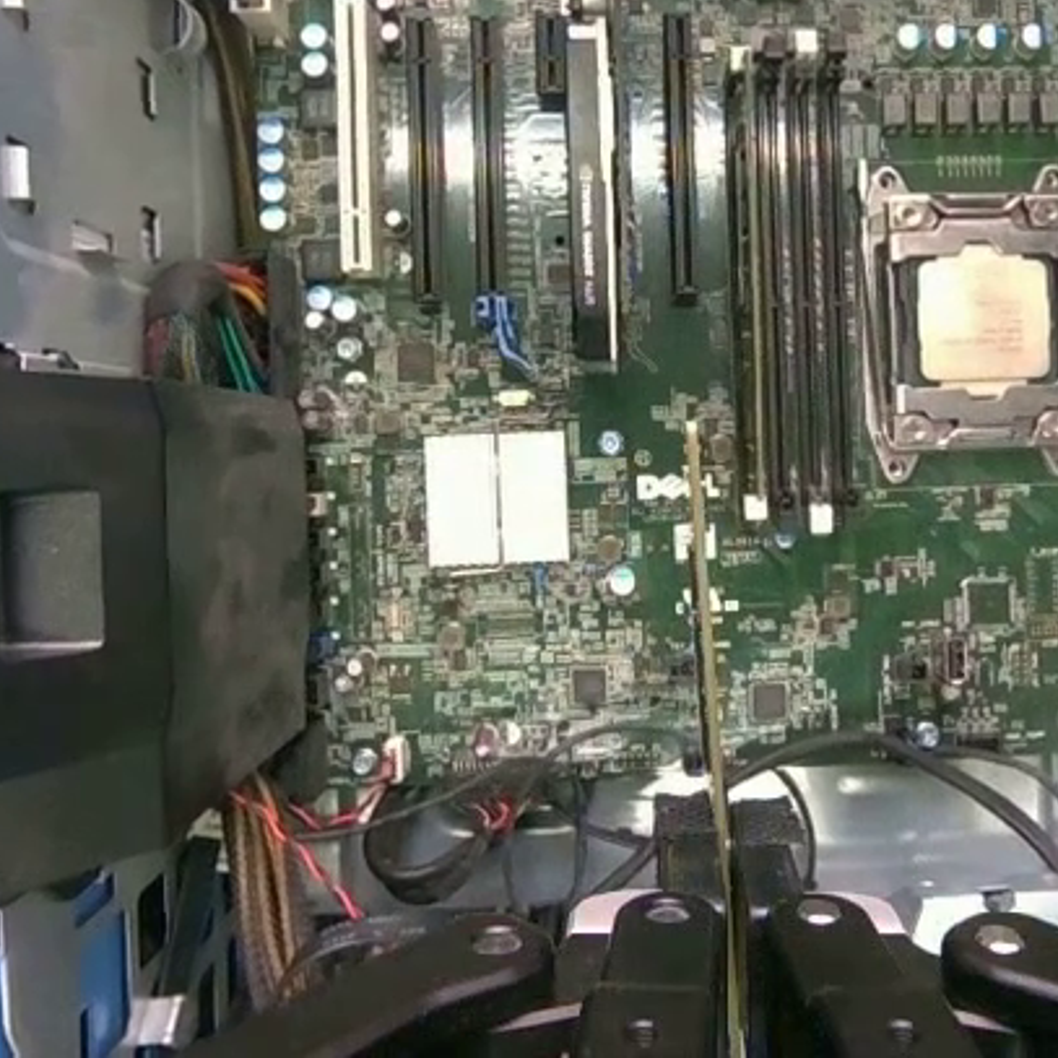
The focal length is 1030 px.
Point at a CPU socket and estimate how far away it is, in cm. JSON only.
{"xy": [978, 344], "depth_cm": 33.2}
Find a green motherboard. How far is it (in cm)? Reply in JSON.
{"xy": [994, 596], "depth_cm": 33.9}
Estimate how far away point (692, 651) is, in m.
0.334
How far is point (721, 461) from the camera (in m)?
0.333
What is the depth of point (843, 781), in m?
0.345
